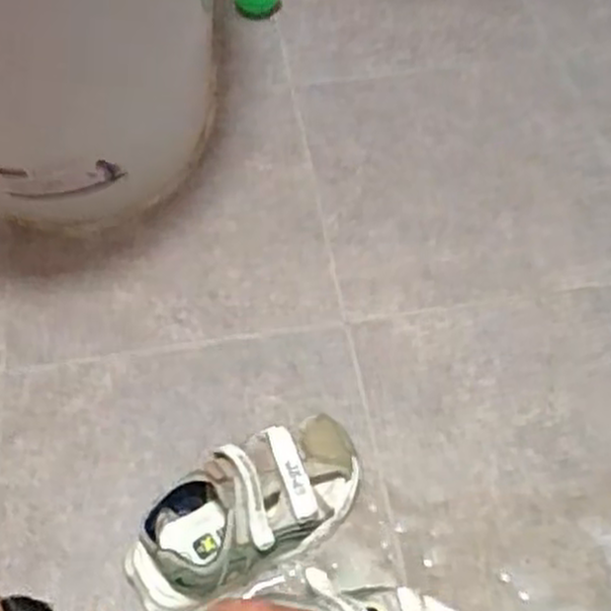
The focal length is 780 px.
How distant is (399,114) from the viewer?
810 mm

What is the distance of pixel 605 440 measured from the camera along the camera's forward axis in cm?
63.6

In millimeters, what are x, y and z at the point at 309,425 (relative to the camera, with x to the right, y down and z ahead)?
(3, 89, 604)

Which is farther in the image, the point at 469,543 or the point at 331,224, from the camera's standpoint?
the point at 331,224

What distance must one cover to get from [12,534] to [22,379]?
0.13 meters

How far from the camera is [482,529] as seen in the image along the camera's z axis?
607 millimetres

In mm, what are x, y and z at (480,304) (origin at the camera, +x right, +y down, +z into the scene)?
(154, -4, 702)

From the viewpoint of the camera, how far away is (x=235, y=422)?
64.5cm

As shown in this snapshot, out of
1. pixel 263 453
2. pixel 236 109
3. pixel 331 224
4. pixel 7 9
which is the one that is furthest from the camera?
pixel 236 109

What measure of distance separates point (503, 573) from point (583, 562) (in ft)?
0.19

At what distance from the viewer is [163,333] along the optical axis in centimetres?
69.3

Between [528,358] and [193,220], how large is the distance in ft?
1.09

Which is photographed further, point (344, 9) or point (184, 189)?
point (344, 9)

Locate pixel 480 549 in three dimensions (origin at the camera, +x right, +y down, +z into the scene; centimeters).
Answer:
(12.7, 17.5, 60.0)

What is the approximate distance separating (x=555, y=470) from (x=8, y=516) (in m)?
0.42

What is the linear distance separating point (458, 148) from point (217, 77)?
0.28 meters

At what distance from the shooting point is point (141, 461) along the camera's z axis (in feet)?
2.06

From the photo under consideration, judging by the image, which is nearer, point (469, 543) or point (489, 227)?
point (469, 543)

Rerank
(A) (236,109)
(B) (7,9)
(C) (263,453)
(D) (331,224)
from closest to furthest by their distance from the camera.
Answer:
(B) (7,9), (C) (263,453), (D) (331,224), (A) (236,109)

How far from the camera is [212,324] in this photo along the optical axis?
0.70m

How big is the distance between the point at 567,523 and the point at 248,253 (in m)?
0.34

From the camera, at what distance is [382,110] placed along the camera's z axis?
0.81 metres

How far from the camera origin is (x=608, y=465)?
0.63 m
